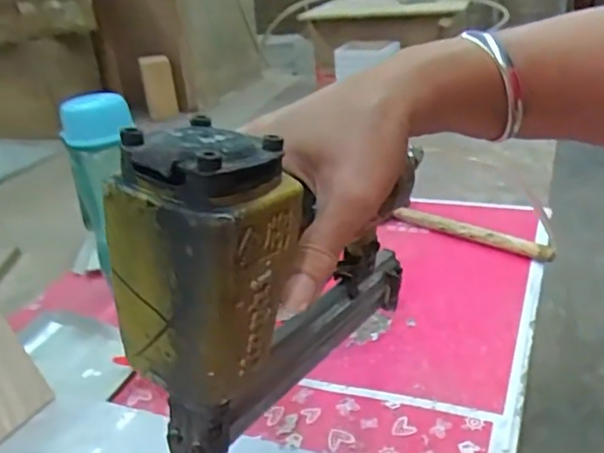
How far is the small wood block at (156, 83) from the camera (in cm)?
133.4
